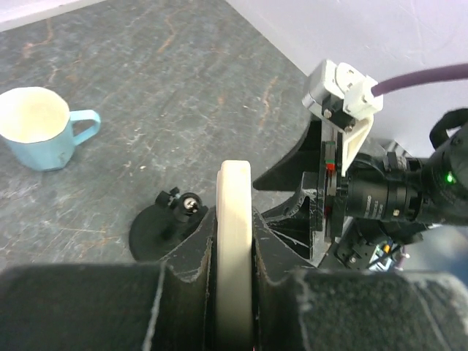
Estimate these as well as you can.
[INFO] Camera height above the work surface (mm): 466
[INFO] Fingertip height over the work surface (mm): 332
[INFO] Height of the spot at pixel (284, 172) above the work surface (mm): 220
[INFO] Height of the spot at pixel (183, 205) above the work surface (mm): 175
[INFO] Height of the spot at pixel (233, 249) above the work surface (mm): 376
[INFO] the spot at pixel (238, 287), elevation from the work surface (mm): 376
